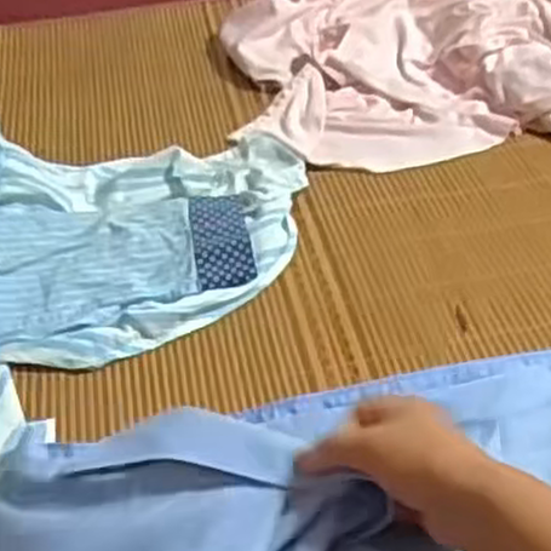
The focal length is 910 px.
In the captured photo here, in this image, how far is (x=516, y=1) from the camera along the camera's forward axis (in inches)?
40.05

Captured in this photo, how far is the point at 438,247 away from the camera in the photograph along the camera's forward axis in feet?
2.577

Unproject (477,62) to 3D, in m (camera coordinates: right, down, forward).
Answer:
(0.214, -0.222, 0.976)

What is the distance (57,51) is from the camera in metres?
1.140

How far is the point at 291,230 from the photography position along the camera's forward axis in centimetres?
80.3

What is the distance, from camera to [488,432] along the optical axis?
1.862 feet

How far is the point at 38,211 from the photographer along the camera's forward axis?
83.7cm

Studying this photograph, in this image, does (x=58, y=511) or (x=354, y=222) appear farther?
(x=354, y=222)

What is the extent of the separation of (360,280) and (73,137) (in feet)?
1.283

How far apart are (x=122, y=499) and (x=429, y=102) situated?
1.955ft

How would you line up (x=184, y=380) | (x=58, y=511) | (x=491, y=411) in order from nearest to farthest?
1. (x=58, y=511)
2. (x=491, y=411)
3. (x=184, y=380)

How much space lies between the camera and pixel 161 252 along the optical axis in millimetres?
771

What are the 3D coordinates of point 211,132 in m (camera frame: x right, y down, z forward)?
(-0.063, -0.144, 0.973)

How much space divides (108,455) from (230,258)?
0.828ft

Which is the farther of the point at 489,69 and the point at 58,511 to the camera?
the point at 489,69

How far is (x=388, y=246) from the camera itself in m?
0.795

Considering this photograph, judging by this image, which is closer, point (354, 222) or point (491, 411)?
point (491, 411)

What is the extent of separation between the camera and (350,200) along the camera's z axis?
0.852 meters

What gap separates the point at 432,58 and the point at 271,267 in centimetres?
38.5

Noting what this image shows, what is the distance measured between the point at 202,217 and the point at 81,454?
0.300m

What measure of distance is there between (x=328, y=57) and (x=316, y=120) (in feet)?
0.314

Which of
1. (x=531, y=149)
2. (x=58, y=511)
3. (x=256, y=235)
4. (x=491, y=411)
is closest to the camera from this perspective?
(x=58, y=511)

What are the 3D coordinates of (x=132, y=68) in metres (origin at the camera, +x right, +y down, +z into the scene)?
(-0.158, -0.230, 1.095)
